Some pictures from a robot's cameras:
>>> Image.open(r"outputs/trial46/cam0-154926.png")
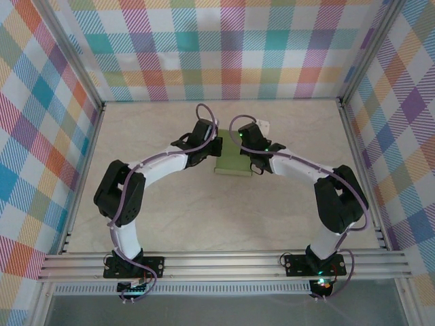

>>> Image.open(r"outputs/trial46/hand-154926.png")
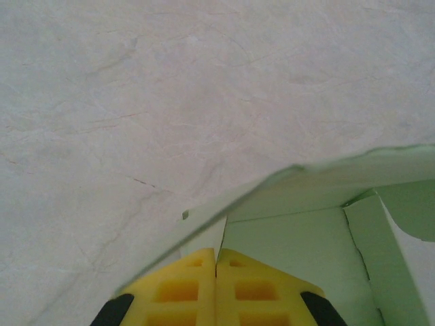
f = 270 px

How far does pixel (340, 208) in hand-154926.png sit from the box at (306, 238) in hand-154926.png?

About 1.6 in

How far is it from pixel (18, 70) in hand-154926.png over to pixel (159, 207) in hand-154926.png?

About 6.4 in

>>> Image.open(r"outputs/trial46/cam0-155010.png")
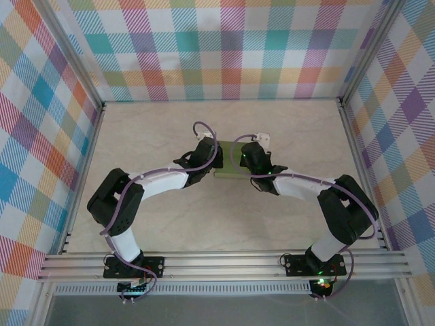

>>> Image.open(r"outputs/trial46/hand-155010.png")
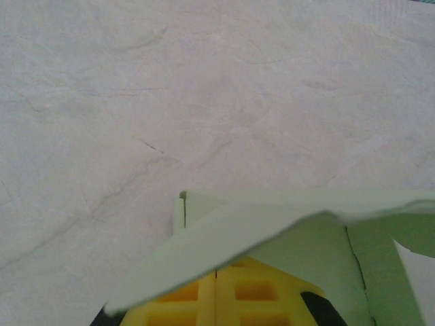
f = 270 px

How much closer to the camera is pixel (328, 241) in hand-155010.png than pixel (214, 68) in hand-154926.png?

1.4 in

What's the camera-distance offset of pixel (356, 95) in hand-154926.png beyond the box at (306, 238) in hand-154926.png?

About 2.6 in

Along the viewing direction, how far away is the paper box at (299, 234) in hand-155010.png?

About 8.6 in

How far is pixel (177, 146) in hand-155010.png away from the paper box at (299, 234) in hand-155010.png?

About 4.9 in

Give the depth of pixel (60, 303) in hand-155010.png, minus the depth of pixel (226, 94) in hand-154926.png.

-3.6 in

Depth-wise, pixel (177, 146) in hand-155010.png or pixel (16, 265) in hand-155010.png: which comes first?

Pixel (16, 265) in hand-155010.png

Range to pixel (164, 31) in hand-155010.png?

About 10.8 in

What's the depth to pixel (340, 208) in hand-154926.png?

About 8.9 in

